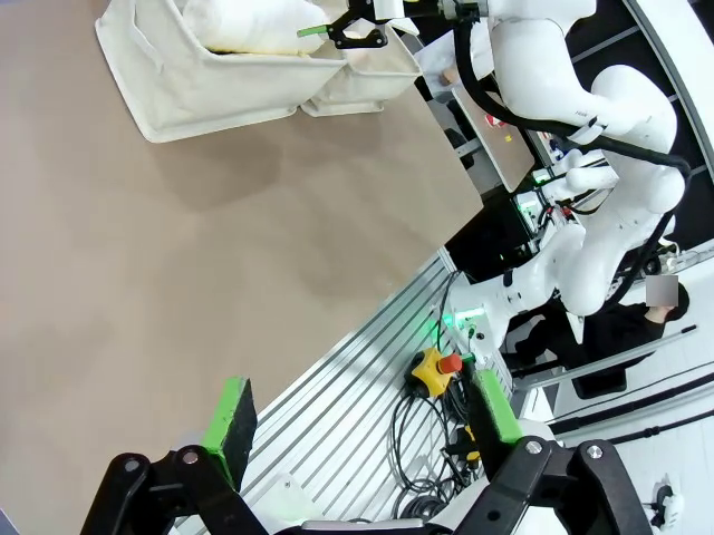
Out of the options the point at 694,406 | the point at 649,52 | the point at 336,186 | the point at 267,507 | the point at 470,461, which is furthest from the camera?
the point at 649,52

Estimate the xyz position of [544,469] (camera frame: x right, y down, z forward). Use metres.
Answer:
(0.049, 0.051, 0.089)

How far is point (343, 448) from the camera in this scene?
62.5cm

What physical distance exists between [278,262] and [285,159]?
16.6cm

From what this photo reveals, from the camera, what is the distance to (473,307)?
995 mm

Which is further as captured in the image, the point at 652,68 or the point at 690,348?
the point at 652,68

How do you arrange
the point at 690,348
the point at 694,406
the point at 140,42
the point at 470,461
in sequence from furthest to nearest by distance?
the point at 690,348 → the point at 694,406 → the point at 470,461 → the point at 140,42

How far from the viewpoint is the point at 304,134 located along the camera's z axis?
608 millimetres

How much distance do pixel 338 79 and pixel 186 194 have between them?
31.9 centimetres

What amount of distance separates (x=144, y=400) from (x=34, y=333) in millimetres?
114

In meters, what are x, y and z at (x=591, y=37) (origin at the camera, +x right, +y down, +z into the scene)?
(2.523, -2.544, 3.281)

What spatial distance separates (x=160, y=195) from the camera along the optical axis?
0.391 meters

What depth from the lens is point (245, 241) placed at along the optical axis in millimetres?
456

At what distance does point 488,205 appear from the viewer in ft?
6.514

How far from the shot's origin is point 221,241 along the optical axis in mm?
432

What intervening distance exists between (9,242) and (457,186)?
0.947 m

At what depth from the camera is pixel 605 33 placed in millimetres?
3180

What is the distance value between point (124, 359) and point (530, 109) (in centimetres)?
48.5

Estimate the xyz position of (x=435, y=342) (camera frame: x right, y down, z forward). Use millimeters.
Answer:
(187, 163, 938)

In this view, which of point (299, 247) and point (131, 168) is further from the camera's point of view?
point (299, 247)

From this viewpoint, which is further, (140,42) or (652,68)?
(652,68)

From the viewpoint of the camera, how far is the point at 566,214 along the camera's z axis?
2.612 meters

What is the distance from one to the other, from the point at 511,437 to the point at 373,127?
76.4 centimetres
